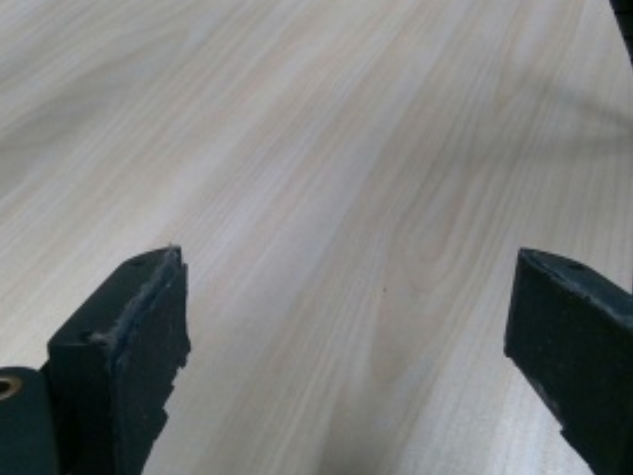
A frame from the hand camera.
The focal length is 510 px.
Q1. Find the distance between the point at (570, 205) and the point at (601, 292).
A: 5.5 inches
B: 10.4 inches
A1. A

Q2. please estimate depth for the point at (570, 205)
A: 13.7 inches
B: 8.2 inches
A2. B

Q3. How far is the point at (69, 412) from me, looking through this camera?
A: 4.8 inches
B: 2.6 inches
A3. B

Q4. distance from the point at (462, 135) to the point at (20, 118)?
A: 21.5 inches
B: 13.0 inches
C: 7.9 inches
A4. C

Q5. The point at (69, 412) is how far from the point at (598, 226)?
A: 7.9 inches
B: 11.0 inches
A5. A

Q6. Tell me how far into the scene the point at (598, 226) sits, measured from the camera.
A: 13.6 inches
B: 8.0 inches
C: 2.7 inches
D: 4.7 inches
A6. B

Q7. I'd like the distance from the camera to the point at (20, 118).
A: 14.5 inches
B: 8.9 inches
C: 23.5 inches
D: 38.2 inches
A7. B

